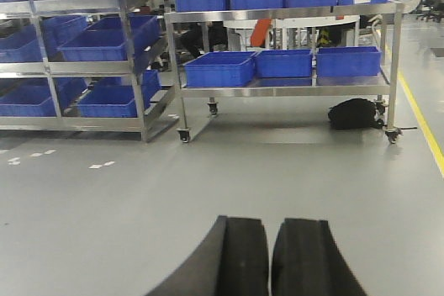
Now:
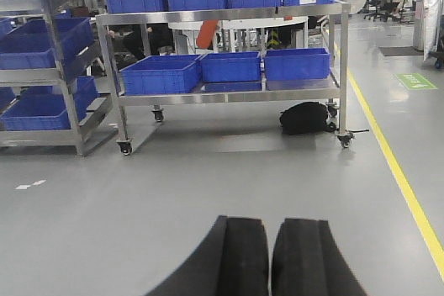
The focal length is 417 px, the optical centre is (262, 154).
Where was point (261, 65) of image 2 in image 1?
[313, 62]
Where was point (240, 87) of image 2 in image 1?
[292, 82]
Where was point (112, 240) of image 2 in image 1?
[170, 221]
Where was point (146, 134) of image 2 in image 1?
[202, 125]
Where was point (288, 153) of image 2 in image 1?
[336, 149]
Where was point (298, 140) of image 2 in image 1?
[346, 136]
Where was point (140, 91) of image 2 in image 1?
[200, 84]
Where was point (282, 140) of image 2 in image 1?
[329, 134]
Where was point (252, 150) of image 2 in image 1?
[301, 145]
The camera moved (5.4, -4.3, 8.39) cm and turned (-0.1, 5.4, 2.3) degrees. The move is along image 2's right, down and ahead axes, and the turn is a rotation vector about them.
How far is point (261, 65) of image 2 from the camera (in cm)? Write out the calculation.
In image 1: (313, 62)
Lens distortion: small
With the camera's turn undone = (313, 62) rotated by (0.1, -5.4, -2.3) degrees = (270, 61)
Disparity in x = 270 − 261 = 9 px, too small to triangulate
Estimated depth ≈ 298.7 cm
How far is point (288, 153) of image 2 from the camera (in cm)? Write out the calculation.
In image 1: (336, 149)
Lens distortion: small
With the camera's turn undone = (336, 149) rotated by (0.1, -5.4, -2.3) degrees = (296, 146)
Disparity in x = 296 − 288 = 8 px, too small to triangulate
Estimated depth ≈ 260.8 cm
